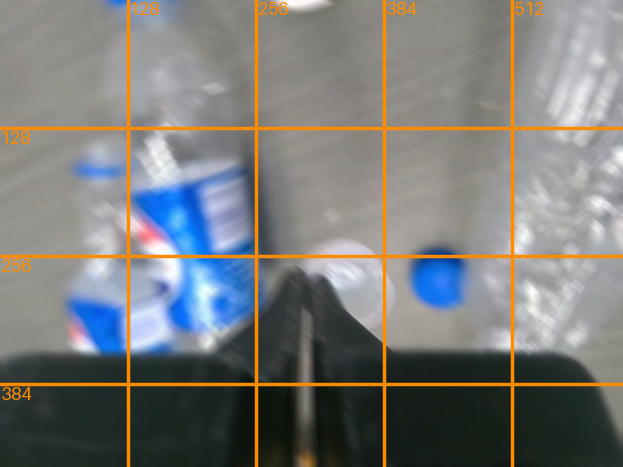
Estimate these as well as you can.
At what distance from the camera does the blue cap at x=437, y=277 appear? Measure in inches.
About 8.7in
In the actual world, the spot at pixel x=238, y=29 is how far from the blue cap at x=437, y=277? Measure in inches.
About 6.4in
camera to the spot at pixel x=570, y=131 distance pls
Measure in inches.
About 7.4in
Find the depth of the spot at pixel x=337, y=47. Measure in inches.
About 7.9in
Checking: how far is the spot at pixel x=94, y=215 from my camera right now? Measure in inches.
About 9.0in
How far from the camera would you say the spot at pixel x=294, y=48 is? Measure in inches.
About 8.1in
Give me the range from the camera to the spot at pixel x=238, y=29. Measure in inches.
About 8.2in
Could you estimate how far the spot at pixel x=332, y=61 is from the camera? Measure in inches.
About 8.0in
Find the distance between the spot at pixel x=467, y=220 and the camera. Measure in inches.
About 8.5in
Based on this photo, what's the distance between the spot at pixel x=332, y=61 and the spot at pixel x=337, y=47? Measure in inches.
About 0.3in
